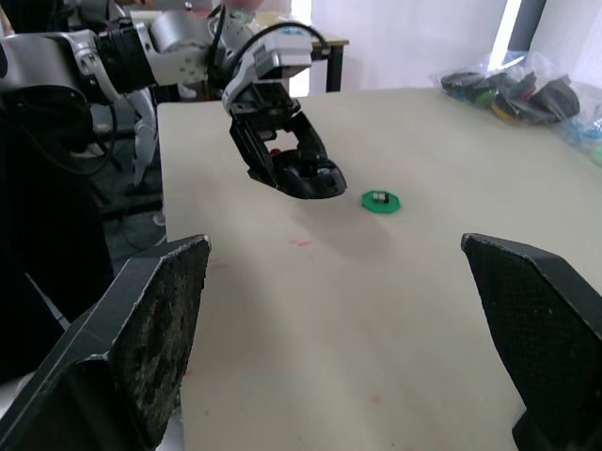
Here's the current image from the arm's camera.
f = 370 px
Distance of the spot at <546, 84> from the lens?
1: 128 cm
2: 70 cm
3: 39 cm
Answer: 2
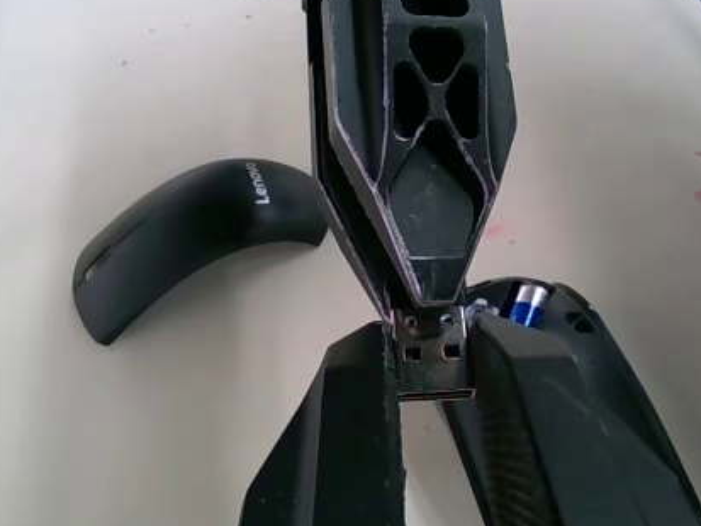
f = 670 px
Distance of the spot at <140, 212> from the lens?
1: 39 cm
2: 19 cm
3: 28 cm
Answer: 3
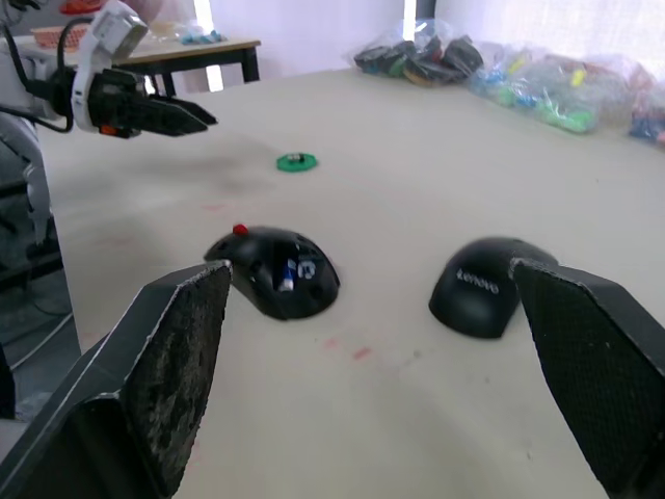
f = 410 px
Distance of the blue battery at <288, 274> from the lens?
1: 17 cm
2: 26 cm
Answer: 2
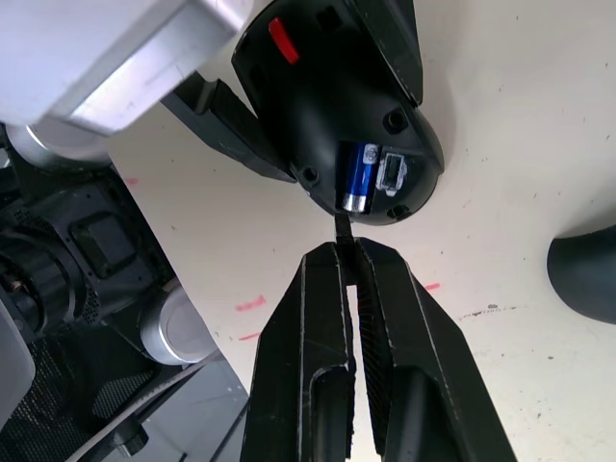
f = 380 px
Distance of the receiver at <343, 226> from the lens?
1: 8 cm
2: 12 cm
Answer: 2
